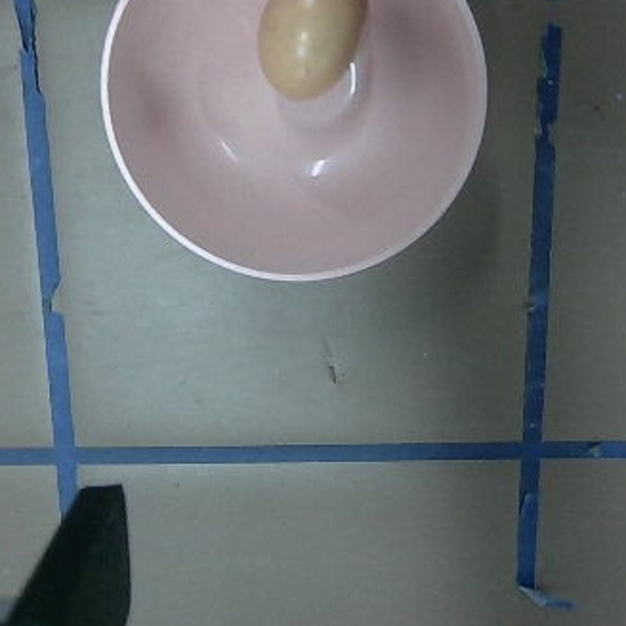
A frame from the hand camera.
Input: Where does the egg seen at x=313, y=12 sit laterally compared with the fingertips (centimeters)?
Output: Maybe 1.6 cm left.
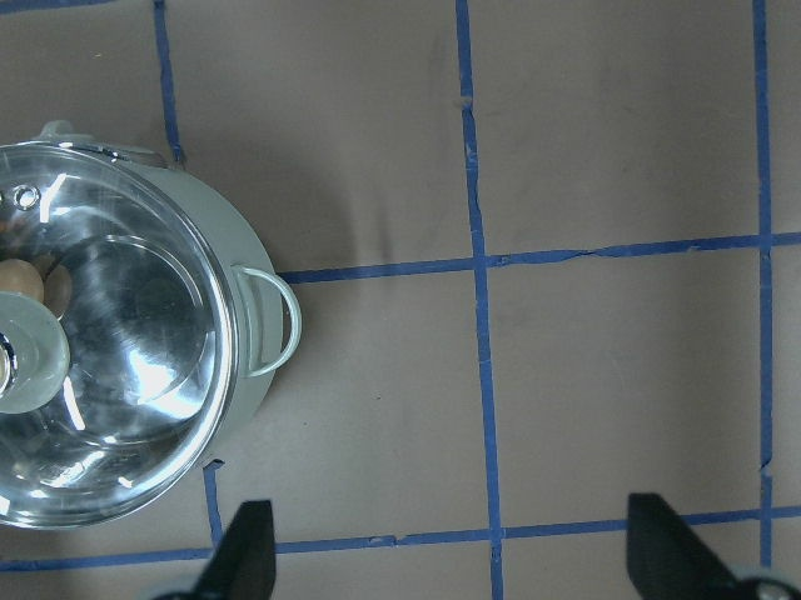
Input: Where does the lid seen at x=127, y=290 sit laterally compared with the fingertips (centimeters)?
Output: Maybe 22.6 cm left.
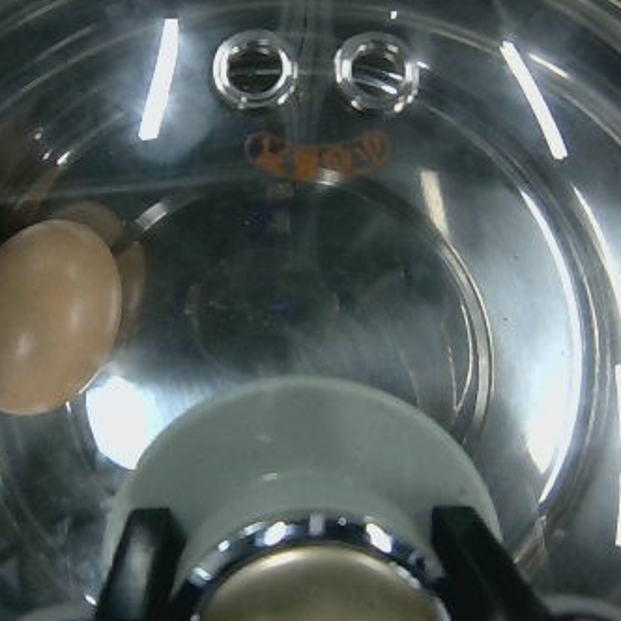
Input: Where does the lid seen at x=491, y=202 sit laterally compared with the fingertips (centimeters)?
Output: Maybe 6.0 cm right.
